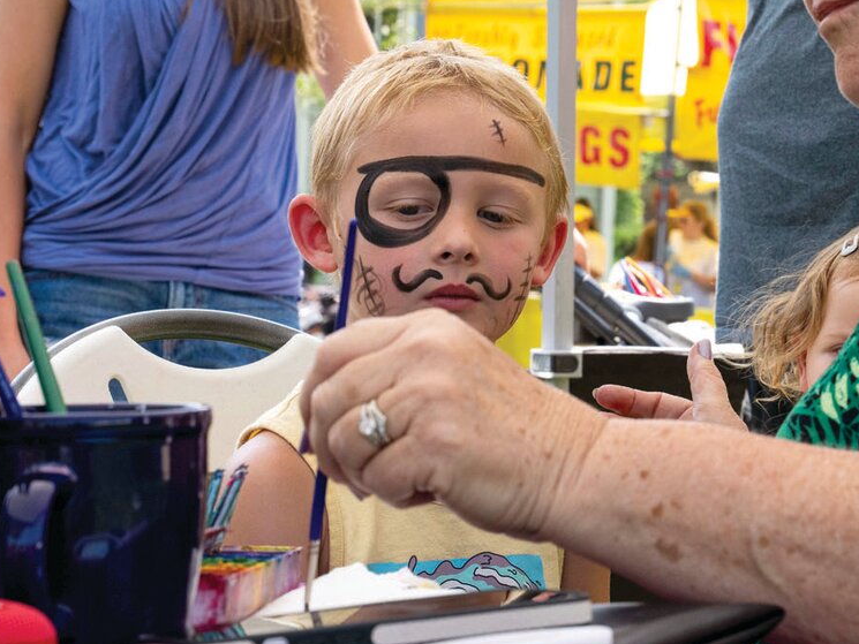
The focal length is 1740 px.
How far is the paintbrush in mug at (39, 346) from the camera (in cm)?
105.3
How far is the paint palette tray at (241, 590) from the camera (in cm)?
110.7
